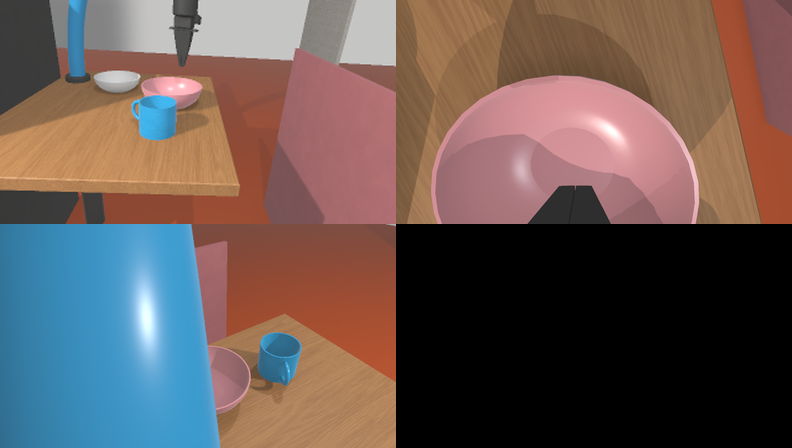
### Which is the more distant of the surface at (422, 202) and the surface at (735, 56)?
A: the surface at (422, 202) B: the surface at (735, 56)
B: the surface at (735, 56)

### I'm checking: the bowl located at (563, 148) further than 50 cm from the camera?
A: Yes B: No
B: No

### How far does the surface at (429, 40) lie from the point of view of this shot?
A: 24 cm B: 16 cm
A: 24 cm

### how far is it the surface at (422, 202) to the bowl located at (563, 148)
A: 7 cm B: 15 cm
B: 15 cm

### Is the separation between the surface at (740, 158) and the camera under 20 cm?
A: No B: Yes
A: No

